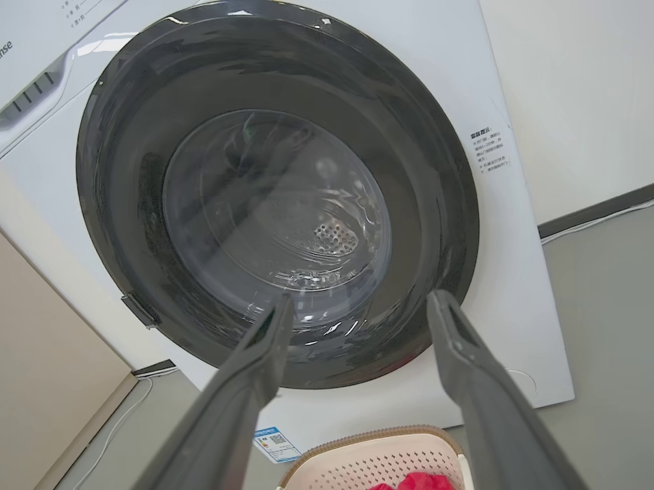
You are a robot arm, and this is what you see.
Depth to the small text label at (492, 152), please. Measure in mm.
about 364 millimeters
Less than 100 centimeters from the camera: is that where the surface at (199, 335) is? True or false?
true
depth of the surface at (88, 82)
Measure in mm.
about 419 millimeters
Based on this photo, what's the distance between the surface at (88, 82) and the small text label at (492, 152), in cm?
about 47.4 centimeters
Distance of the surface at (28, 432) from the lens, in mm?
about 1148 millimeters
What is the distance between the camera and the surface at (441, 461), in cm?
about 45.2 centimeters
